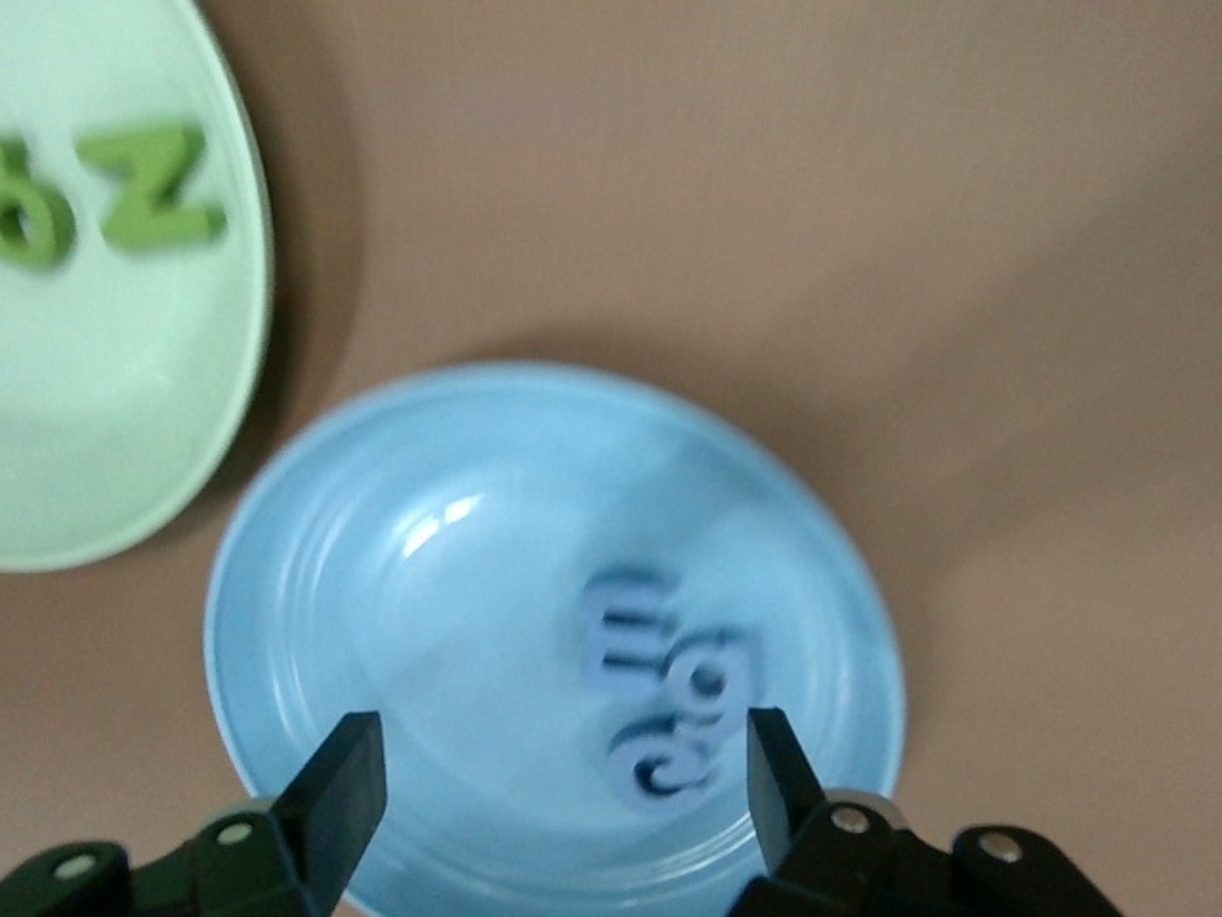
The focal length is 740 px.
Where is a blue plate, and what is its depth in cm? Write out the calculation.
Pixel: (545, 564)
Opposite edges: (207, 640), (894, 640)
Apparent span = 894 − 207 = 687 px
True span ≈ 18.8 cm
Depth = focal length × true span / apparent span = 740 × 18.8 / 687 = 20.3 cm
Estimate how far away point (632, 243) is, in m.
0.188
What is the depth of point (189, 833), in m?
0.275
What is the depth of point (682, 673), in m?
0.207
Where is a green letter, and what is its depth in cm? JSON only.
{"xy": [155, 157], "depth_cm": 19.1}
